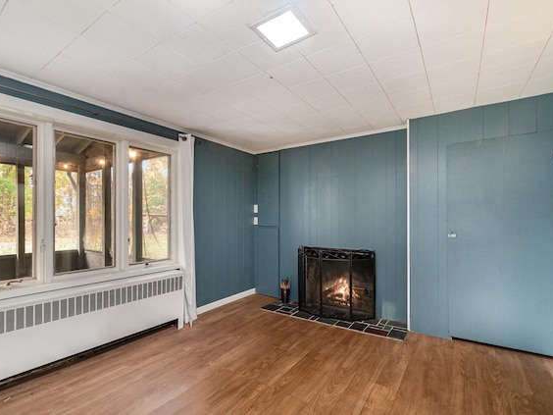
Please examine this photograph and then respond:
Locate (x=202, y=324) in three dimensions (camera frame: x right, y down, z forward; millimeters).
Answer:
(-939, 1473, 3521)

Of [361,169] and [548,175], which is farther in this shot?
[361,169]

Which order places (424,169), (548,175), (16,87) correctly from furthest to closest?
(424,169) > (548,175) > (16,87)

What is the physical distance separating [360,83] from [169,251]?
2.97 meters

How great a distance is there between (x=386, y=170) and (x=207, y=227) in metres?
2.63

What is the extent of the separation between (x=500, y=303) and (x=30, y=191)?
4.66m

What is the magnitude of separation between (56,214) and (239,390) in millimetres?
2307

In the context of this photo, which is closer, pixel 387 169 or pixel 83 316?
pixel 83 316

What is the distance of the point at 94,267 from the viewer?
2929 mm

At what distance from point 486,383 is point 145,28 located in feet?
12.0

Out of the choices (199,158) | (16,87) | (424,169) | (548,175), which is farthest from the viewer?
(199,158)

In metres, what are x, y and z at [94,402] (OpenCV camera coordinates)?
(-1.34, 1.43, 2.02)

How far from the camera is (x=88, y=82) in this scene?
240 centimetres

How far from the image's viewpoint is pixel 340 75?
91.8 inches

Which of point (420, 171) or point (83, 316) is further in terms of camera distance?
point (420, 171)

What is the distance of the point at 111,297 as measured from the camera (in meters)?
2.76

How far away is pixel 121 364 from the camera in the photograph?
2549 mm

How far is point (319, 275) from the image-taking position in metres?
4.08

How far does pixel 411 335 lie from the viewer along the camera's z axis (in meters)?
3.28

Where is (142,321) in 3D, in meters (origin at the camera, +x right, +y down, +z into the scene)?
(-1.46, 1.24, 3.02)

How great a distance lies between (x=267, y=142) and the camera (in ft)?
14.6

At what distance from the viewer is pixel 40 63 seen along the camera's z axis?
81.6 inches

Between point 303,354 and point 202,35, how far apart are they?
9.38 ft
